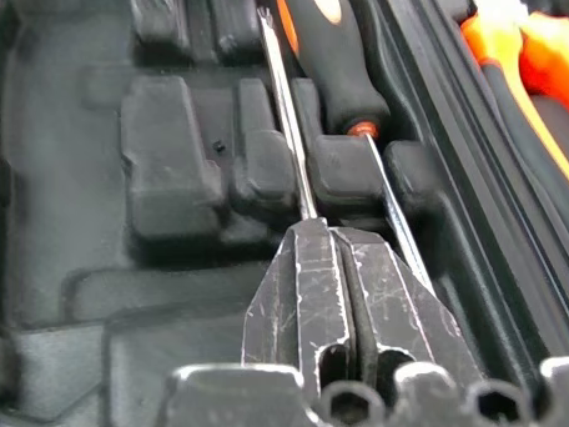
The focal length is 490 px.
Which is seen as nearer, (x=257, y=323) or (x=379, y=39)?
(x=257, y=323)

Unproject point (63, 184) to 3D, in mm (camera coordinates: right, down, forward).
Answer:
(-59, -8, 132)

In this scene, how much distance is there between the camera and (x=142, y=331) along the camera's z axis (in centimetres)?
9.5

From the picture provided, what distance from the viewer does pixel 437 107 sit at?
0.13 m

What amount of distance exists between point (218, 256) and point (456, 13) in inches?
4.88

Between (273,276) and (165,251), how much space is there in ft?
0.14

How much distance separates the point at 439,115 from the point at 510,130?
0.03 metres

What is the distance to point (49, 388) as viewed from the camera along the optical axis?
0.09 metres

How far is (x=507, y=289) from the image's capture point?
0.11m

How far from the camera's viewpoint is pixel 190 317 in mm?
98

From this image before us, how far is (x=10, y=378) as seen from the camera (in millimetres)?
90

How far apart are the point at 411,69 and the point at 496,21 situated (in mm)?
47

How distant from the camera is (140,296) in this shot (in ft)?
0.37

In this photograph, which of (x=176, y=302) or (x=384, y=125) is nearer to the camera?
(x=176, y=302)

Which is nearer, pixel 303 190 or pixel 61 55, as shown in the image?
pixel 303 190

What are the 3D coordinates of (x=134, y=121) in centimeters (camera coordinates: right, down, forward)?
(-3.6, -2.2, 11.9)

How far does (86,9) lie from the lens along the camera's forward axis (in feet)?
0.55

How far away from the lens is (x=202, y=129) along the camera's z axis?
0.13 metres

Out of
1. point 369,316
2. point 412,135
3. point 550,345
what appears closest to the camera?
point 369,316

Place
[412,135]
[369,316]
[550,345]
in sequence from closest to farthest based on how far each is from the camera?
1. [369,316]
2. [550,345]
3. [412,135]

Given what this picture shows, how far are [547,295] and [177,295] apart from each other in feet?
0.27

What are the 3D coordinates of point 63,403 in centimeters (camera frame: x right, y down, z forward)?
(-4.1, 3.5, 9.0)

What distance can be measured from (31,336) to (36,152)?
6.1cm
